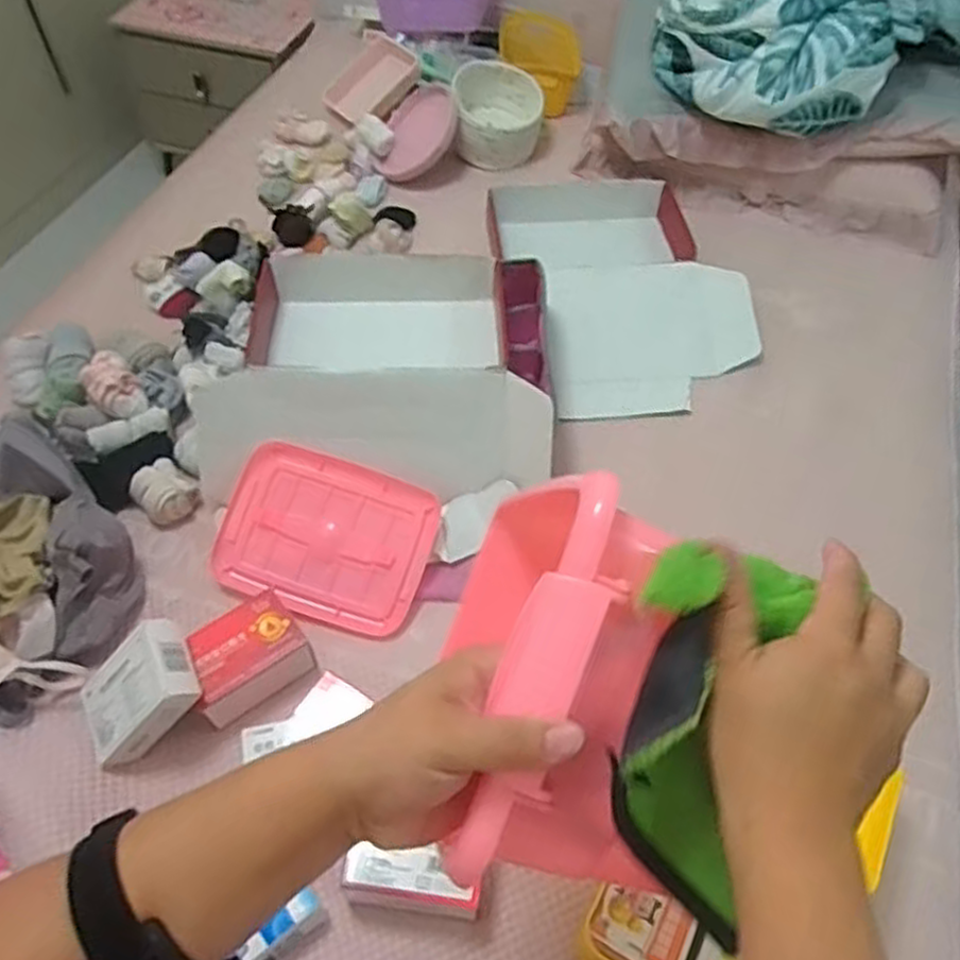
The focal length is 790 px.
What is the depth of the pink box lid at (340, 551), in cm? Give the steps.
Edges: (226, 505), (423, 574)
Physical size ≈ 27.3 cm
Apparent size = √((423 − 226)² + (574 − 505)²) = 209 px
Distance from the camera = focal length × physical size / apparent size = 790 × 27.3 / 209 = 103.2 cm
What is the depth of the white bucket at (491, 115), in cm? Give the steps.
Edges: (496, 60), (496, 171)
Physical size ≈ 22.7 cm
Apparent size = 171 − 60 = 111 px
Distance from the camera = focal length × physical size / apparent size = 790 × 22.7 / 111 = 161.6 cm
